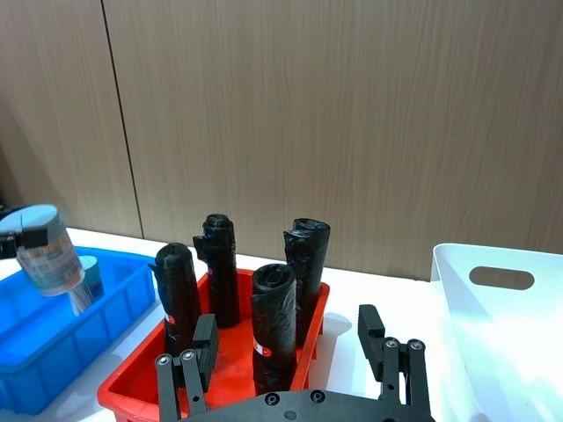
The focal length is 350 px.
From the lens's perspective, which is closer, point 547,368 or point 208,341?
point 208,341

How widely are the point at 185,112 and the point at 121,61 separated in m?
0.152

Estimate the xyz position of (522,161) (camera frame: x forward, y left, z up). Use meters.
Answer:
(0.491, -0.346, 0.072)

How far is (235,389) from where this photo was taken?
0.393 m

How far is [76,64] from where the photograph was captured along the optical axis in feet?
2.161

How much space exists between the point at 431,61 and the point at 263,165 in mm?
305

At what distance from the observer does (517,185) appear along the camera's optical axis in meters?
0.503

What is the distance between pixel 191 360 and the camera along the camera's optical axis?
134 millimetres

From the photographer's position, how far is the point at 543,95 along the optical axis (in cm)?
45.6

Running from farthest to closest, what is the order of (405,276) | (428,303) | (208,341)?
(405,276)
(428,303)
(208,341)

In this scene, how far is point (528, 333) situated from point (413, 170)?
0.898 ft

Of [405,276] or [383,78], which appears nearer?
[383,78]

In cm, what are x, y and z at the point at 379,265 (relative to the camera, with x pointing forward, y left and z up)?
(61.8, -17.8, -9.7)

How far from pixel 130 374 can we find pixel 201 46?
497 millimetres

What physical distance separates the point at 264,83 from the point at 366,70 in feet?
0.534

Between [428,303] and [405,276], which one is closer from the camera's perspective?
[428,303]

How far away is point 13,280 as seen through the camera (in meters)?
0.486

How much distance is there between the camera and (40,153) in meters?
0.767

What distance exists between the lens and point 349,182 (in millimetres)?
580

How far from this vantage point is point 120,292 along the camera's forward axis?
46.5 centimetres

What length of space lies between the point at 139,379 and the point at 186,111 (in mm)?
449

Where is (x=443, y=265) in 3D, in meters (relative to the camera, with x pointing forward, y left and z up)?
(0.480, -0.228, -0.075)

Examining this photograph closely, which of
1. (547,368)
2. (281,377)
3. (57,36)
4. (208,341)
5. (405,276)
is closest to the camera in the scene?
(208,341)
